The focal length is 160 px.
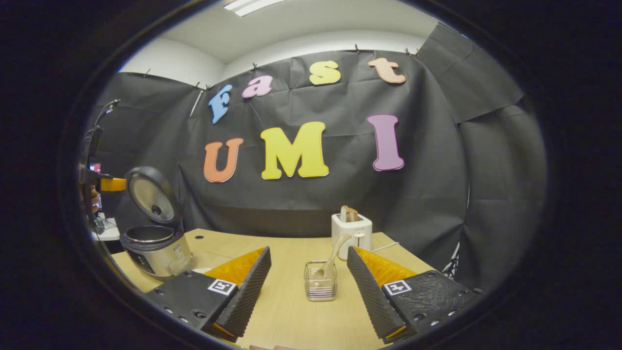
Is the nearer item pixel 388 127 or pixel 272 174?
pixel 388 127

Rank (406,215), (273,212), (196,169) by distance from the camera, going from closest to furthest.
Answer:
(406,215)
(273,212)
(196,169)

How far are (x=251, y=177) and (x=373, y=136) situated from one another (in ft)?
2.230

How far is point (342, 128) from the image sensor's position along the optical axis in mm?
762

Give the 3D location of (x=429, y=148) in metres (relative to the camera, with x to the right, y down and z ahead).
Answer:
(0.582, -0.167, 0.632)

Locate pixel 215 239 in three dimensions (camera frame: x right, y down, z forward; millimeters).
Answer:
(-526, 387, 703)

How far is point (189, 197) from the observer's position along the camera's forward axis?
36.66 inches

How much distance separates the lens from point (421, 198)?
639 mm

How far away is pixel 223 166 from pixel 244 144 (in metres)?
0.215

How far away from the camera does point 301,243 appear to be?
0.701 metres

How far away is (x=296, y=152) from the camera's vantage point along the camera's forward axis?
0.806 m

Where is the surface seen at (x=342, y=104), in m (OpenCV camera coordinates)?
(0.172, -0.436, 0.785)

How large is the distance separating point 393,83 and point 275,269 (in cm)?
116.1

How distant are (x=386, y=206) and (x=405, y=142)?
0.366 metres

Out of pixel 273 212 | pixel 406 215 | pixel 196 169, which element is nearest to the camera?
pixel 406 215

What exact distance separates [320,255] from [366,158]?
517 millimetres

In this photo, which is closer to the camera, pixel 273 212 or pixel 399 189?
pixel 399 189

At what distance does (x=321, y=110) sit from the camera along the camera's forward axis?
81.3 cm

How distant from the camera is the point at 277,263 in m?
0.492

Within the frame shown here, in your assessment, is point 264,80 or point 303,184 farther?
point 264,80

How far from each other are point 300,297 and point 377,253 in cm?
36.0

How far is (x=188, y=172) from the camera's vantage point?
36.64 inches

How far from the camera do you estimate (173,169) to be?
88.6 cm
